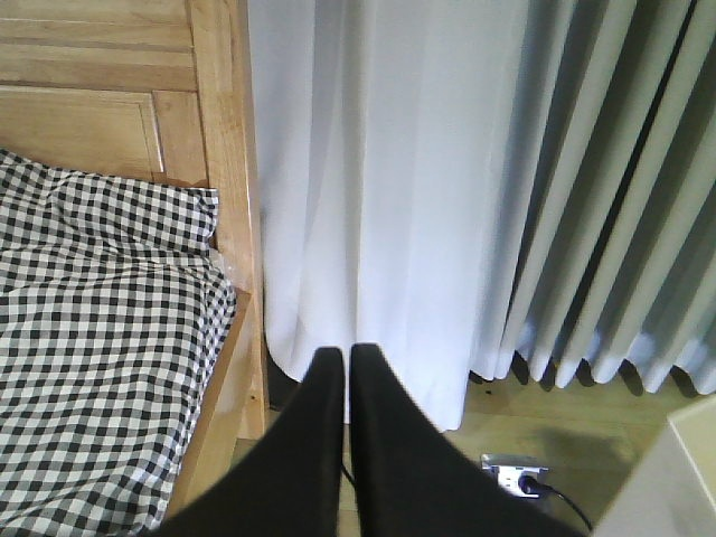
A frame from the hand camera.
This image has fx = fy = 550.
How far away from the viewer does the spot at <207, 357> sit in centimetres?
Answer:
That's 74.1 centimetres.
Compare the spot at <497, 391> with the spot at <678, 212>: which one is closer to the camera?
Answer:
The spot at <678, 212> is nearer.
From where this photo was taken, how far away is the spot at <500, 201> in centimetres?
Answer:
It's 102.8 centimetres away.
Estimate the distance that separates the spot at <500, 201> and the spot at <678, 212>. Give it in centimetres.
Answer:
It's about 34.6 centimetres.
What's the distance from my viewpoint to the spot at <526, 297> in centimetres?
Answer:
The camera is 117.5 centimetres from the spot at <526, 297>.
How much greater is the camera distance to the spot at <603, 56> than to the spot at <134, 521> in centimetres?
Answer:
Looks like 38.3 centimetres.
